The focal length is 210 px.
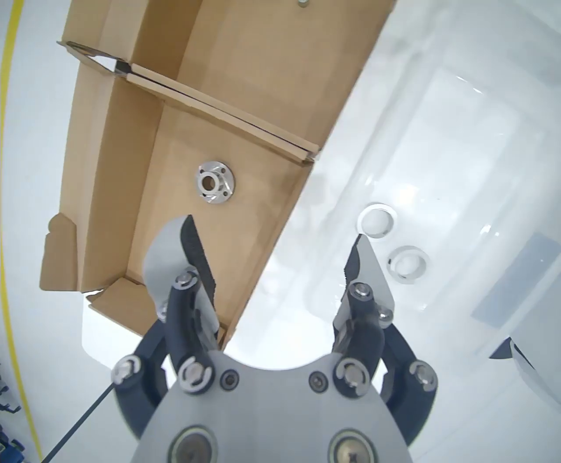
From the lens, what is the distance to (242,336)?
1.143ft

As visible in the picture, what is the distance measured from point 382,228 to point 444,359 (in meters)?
0.242

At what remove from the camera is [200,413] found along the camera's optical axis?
1.96 inches

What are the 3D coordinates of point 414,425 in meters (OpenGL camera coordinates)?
(0.040, -0.055, -0.055)

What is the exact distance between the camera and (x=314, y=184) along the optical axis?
0.265 meters

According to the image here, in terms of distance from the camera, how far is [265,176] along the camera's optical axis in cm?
27.1

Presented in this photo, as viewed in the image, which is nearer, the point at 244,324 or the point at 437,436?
the point at 244,324

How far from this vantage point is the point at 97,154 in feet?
0.774

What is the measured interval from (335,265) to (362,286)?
20.6cm

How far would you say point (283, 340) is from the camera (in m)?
0.338

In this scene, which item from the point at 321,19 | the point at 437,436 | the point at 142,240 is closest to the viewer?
the point at 321,19

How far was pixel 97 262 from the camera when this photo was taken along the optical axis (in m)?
0.304

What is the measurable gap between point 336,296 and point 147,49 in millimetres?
375

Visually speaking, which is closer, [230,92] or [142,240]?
[230,92]

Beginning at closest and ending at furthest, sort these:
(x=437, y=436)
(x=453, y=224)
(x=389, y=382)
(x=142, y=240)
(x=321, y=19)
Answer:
(x=389, y=382)
(x=321, y=19)
(x=453, y=224)
(x=142, y=240)
(x=437, y=436)

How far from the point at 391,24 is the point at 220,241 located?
1.076 ft

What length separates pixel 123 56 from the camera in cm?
20.0

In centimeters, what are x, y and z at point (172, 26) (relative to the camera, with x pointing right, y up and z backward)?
(-11.2, 23.1, -21.6)

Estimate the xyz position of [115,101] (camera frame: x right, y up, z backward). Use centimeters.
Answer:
(-17.5, 14.7, -22.0)

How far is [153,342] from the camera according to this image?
0.077 m

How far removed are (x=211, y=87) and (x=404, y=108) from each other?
0.229m

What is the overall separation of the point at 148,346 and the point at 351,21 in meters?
0.331

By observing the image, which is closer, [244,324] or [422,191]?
[422,191]
